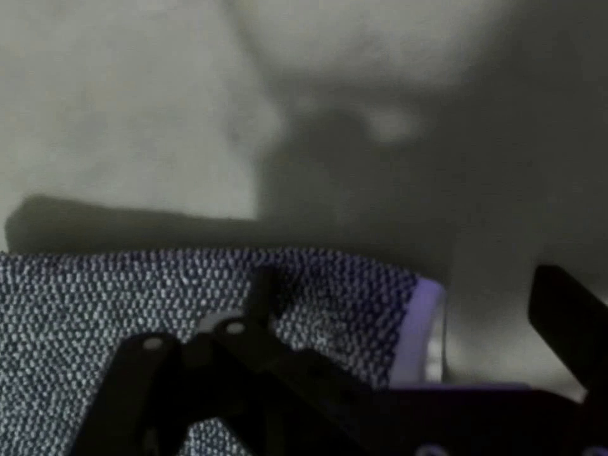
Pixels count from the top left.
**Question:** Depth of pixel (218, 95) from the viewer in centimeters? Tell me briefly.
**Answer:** That's 17.9 cm.

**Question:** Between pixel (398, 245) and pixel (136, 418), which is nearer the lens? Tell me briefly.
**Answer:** Pixel (136, 418) is closer to the camera.

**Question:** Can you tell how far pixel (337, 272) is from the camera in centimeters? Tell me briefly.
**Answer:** Roughly 16.1 cm.

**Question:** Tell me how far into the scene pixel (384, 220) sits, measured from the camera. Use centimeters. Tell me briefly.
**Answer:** Pixel (384, 220) sits about 17.2 cm away.

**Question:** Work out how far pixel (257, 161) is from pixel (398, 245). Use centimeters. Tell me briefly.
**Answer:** Approximately 6.3 cm.

